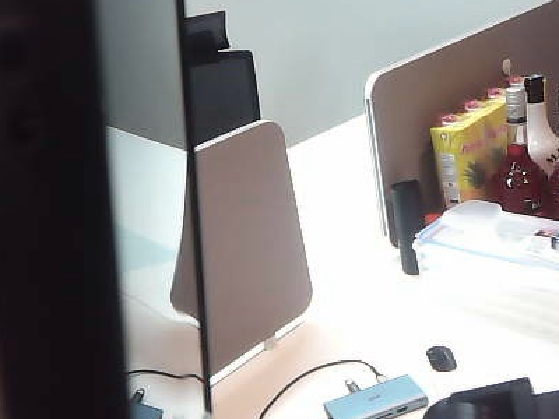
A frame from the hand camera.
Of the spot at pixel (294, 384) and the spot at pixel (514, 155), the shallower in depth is the spot at pixel (294, 384).
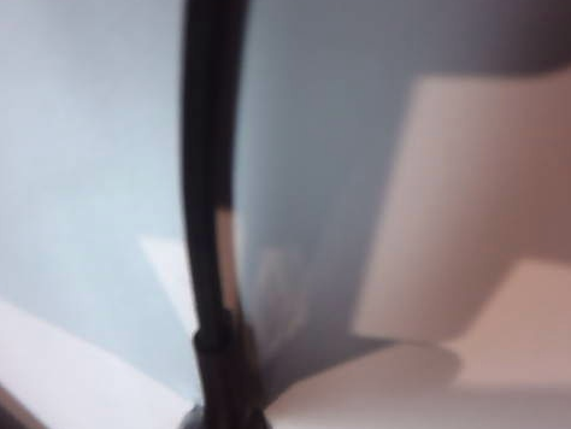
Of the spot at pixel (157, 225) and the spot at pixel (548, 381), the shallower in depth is the spot at pixel (157, 225).
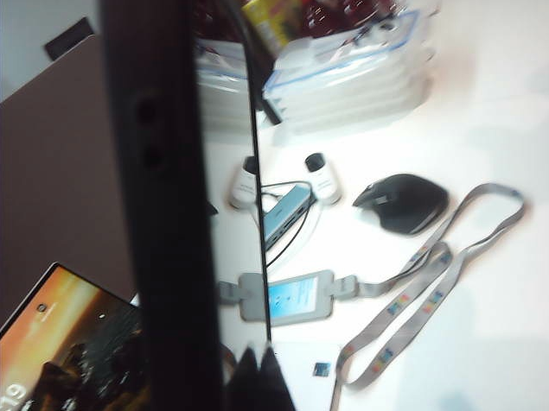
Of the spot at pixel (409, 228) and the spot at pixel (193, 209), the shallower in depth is the spot at pixel (193, 209).
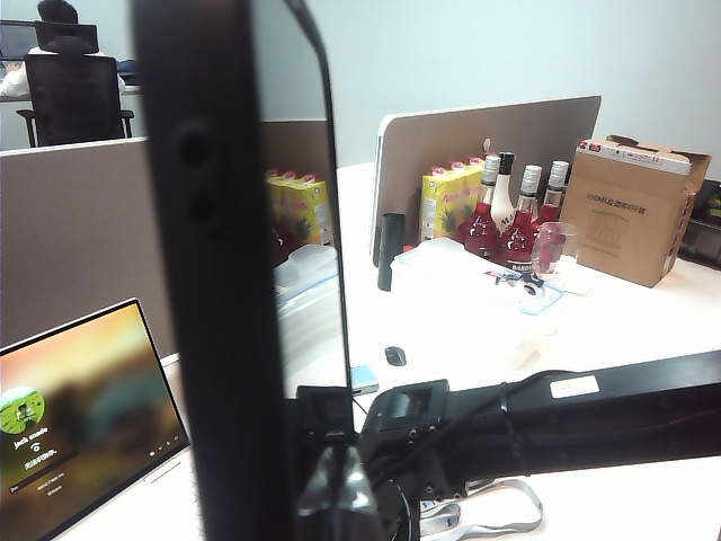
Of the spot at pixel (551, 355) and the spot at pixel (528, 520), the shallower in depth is the spot at pixel (528, 520).
